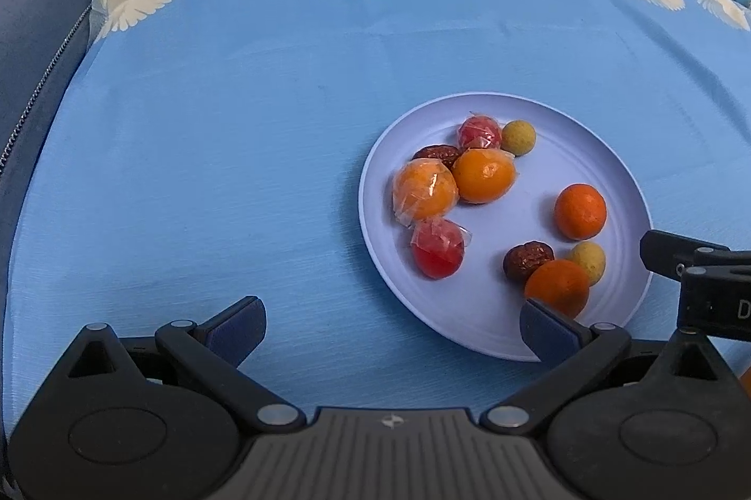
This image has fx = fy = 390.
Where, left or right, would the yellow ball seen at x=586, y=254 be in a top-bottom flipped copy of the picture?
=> Right.
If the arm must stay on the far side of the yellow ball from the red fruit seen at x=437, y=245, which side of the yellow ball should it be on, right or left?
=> Right.
